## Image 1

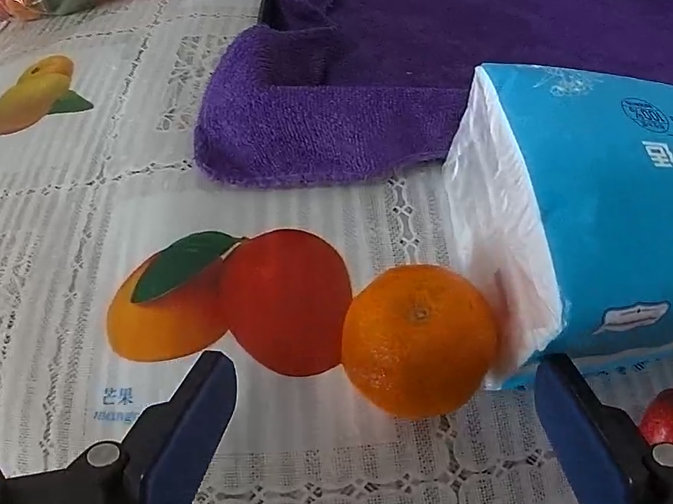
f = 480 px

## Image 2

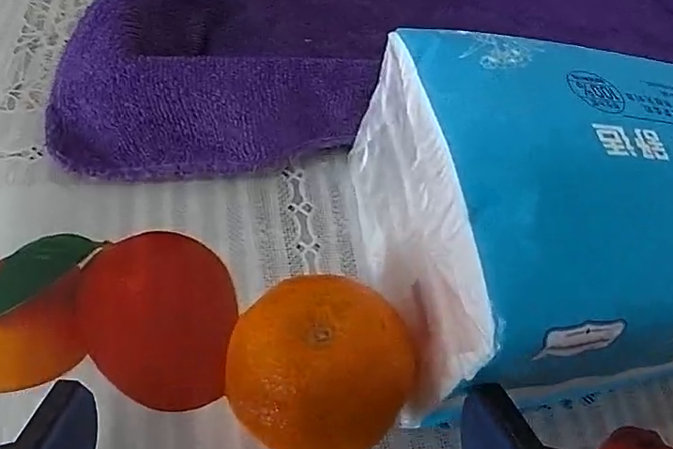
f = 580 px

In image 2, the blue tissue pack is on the right.
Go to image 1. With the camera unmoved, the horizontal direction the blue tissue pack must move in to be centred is left.
